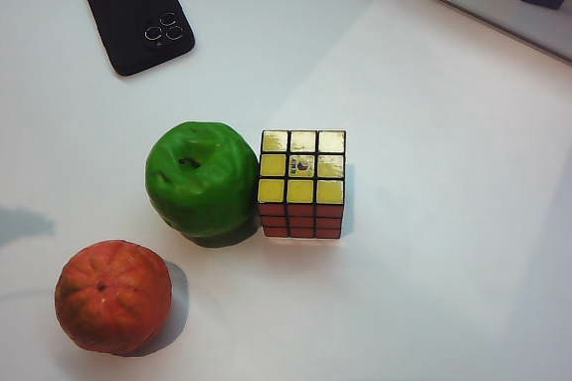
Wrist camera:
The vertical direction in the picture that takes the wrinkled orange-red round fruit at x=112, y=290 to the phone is up.
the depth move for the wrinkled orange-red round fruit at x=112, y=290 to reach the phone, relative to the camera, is farther
